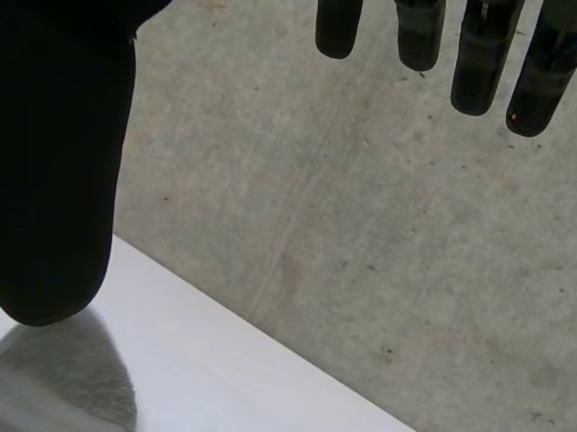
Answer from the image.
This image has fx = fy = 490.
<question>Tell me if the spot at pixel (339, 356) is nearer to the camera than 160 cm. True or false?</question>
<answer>True.</answer>
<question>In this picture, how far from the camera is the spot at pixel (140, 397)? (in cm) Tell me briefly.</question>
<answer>That's 50 cm.</answer>
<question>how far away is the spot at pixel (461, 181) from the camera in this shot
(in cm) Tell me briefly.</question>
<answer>Estimated at 62 cm.</answer>
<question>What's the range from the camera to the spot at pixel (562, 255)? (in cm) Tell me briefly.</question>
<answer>I'd estimate 57 cm.</answer>
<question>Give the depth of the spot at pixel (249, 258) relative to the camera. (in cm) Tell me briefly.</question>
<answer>75 cm.</answer>
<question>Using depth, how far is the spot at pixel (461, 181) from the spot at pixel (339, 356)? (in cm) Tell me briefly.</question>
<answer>Roughly 30 cm.</answer>
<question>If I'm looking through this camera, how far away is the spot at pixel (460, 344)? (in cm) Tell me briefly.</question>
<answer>Estimated at 63 cm.</answer>
